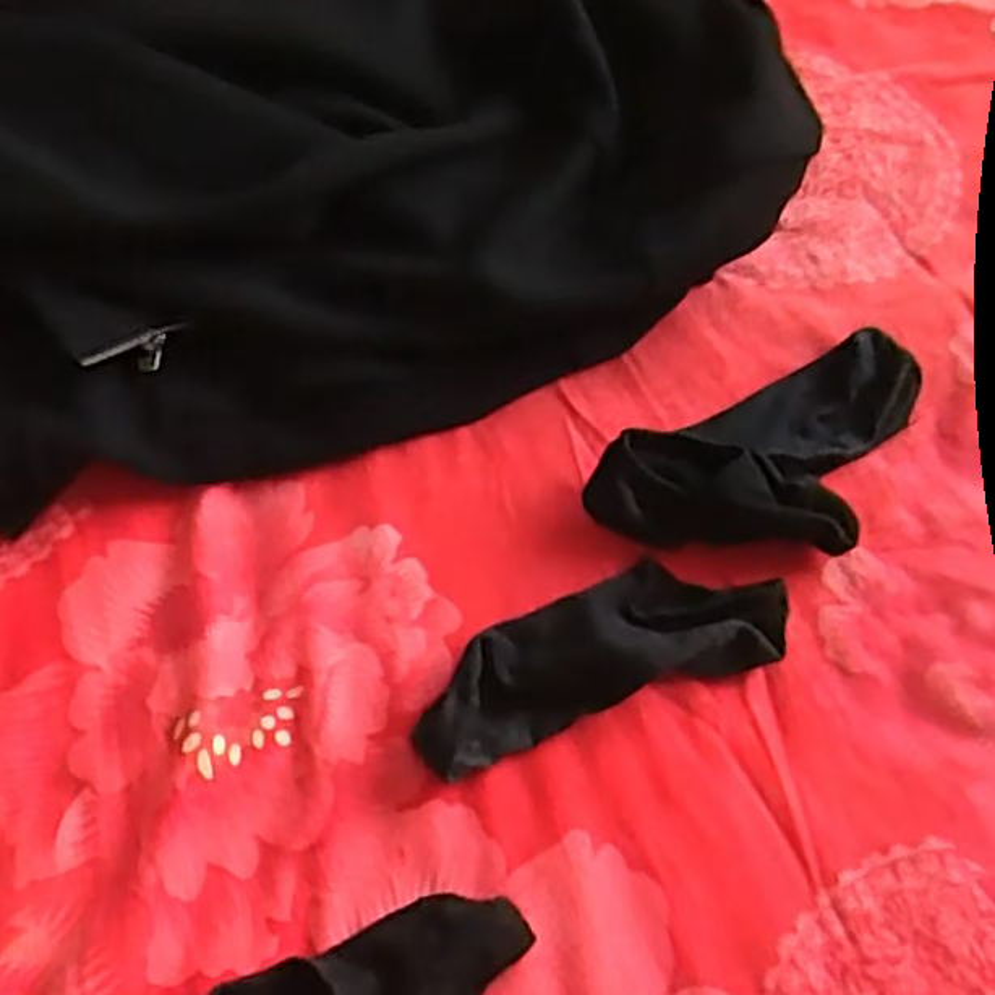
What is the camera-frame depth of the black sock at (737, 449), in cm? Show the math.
Edge pixels: (592, 518), (922, 375)
Actual size parallel to the image plane ~ 20.4 cm
Size in pixels = sqrt((922 - 592)**2 + (518 - 375)**2) = 360 px
Focal length ~ 1050 px
Distance = focal length * actual size / size in pixels = 1050 * 20.4 / 360 = 59.5 cm
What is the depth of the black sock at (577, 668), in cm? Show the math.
Edge pixels: (413, 730), (786, 590)
Actual size parallel to the image plane ~ 20.3 cm
Size in pixels = sqrt((786 - 413)**2 + (730 - 590)**2) = 398 px
Distance = focal length * actual size / size in pixels = 1050 * 20.3 / 398 = 53.6 cm
